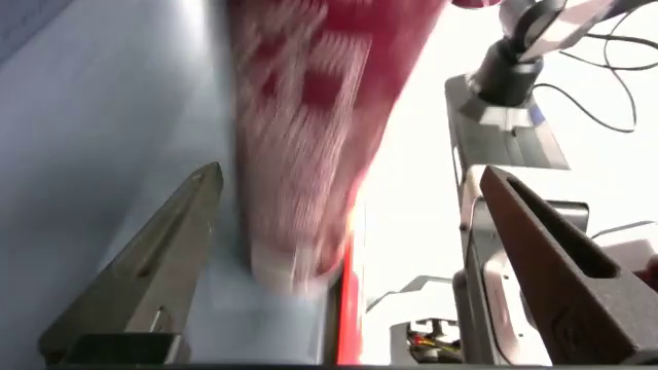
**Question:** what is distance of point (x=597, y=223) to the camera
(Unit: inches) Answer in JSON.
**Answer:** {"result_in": 16.4}

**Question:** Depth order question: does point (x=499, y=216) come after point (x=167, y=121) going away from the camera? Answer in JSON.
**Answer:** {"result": false}

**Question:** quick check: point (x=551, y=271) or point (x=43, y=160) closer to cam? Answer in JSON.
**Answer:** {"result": "point (x=551, y=271)"}

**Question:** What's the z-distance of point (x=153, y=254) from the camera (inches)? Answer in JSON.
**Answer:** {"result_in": 3.4}

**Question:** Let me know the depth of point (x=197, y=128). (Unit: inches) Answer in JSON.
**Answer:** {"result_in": 10.7}

